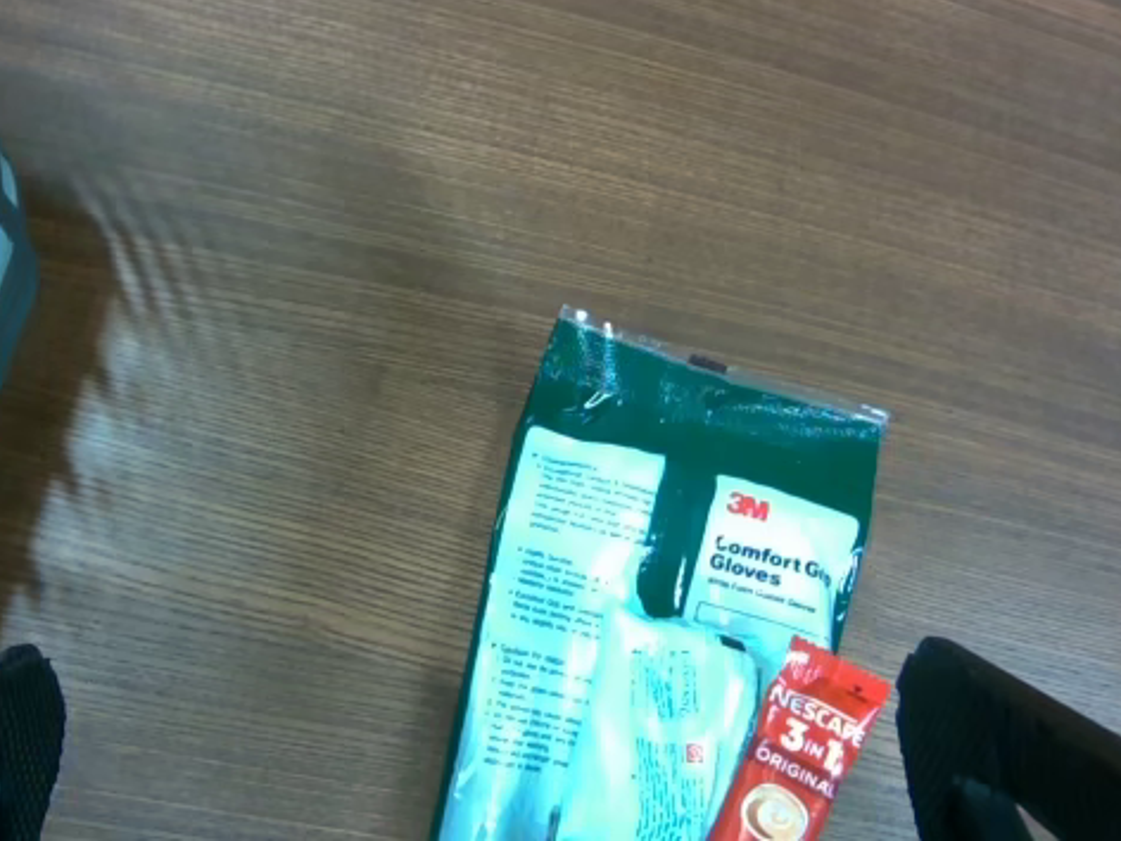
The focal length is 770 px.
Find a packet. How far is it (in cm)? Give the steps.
Pixel: (825, 697)
Opposite edges: (753, 738), (840, 782)
Size in pixels = sqrt((840 - 753)^2 + (782 - 738)^2) = 97 px
True size: about 2.8 cm
Depth = focal length * true size / size in pixels = 770 * 2.8 / 97 = 22.2 cm
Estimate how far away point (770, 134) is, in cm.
34.0
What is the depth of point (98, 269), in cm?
28.6
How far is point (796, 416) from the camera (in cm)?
29.8
